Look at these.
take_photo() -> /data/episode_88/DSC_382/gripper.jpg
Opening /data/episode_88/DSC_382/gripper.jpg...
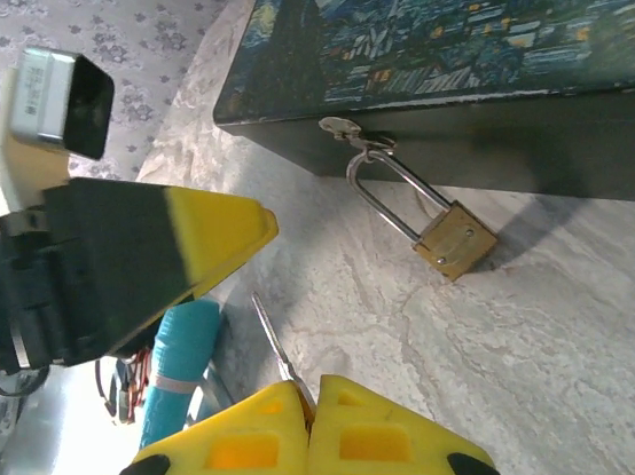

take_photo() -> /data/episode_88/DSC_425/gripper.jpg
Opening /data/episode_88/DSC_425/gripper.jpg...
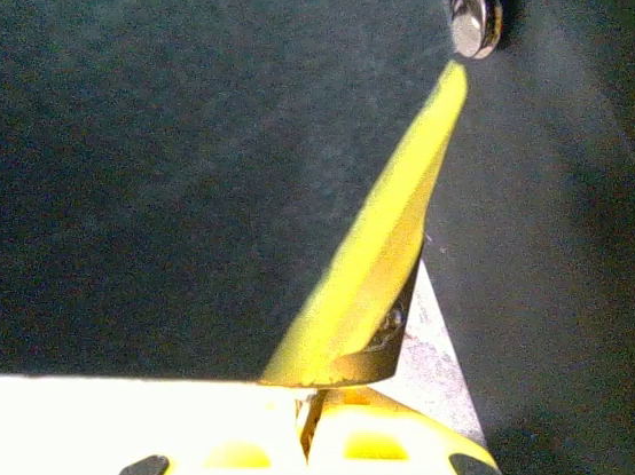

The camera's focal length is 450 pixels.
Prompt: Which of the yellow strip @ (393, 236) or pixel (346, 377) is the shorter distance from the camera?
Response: yellow strip @ (393, 236)

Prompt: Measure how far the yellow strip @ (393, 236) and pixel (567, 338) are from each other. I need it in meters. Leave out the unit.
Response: 0.055

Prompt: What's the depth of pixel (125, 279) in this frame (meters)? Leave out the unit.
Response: 0.024

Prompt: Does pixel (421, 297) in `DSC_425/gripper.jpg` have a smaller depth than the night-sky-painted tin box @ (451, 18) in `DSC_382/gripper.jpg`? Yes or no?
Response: yes

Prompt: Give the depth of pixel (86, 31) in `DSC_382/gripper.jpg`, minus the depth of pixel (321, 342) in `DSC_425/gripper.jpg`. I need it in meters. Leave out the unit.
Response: 0.550

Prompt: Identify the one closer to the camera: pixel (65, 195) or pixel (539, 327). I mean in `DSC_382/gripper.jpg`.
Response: pixel (65, 195)

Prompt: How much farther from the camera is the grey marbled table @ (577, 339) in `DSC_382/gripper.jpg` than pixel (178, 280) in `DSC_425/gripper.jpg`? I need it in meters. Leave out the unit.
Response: 0.145

